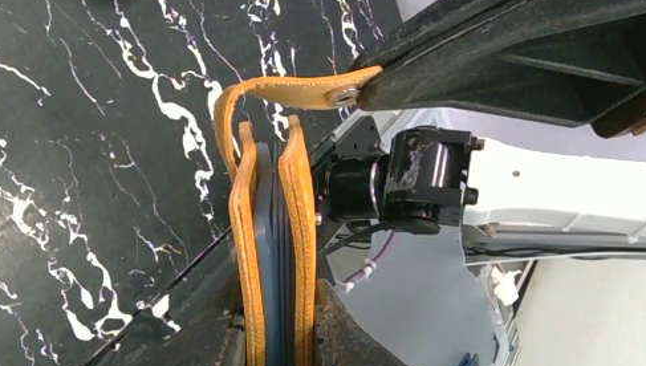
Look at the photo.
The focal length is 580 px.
how far the surface at (198,183) from the surface at (451,11)
Answer:
324 millimetres
I want to know how far the surface at (341,1) is from the surface at (406,82).
Answer:
490 millimetres
how far apart the surface at (596,76) and the surface at (559,69)
Answer:
12 millimetres
The surface at (559,69) — depth?
Answer:
161 millimetres
Is the surface at (198,183) less than 200 millimetres away from where the picture was taken? (Y/N)
Answer:
N
Quick one: the surface at (596,76) or the surface at (341,1), which is farther out from the camera?
Answer:
the surface at (341,1)
